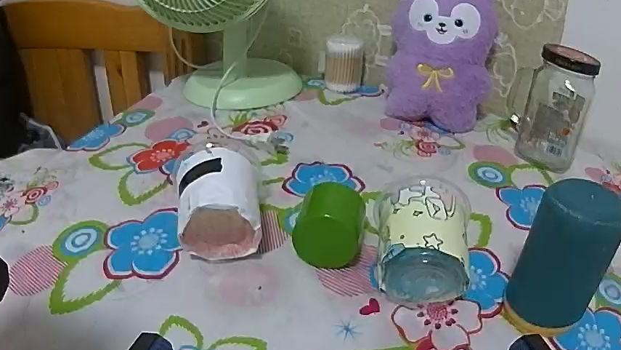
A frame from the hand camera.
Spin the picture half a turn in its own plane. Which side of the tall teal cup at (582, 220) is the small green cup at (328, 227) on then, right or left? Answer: Right.
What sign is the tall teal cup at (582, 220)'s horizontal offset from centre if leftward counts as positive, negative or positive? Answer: Negative.
